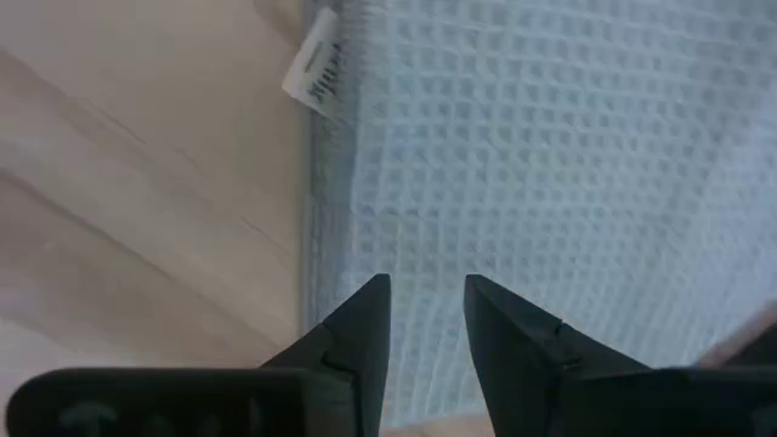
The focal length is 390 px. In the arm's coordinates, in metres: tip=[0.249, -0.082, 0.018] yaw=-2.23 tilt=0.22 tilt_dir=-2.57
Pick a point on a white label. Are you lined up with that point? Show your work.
White label: pixel (311, 77)
Going straight down, the gripper lands at: (404, 243)
Gap right in the image: about -0.026 m
Gap up in the image: about 0.053 m
Image right, in the arm's axes = (cos(yaw), sin(yaw)) = (cos(-2.23), sin(-2.23)) = (-0.612, -0.790)
Image up, in the arm's axes = (-sin(yaw), cos(yaw)) = (0.790, -0.612)
Move = gap right * image right + gap up * image up = -0.026 * (-0.612, -0.790) + 0.053 * (0.790, -0.612) = (0.058, -0.012) m
Target = tip + move = (0.249, -0.082) + (0.058, -0.012) = (0.307, -0.094) m
Length of the move = sqrt(0.058^2 + (-0.012)^2) = 0.059 m
Lined up (within 0.02 m)? 0.059 >= 0.02, so no
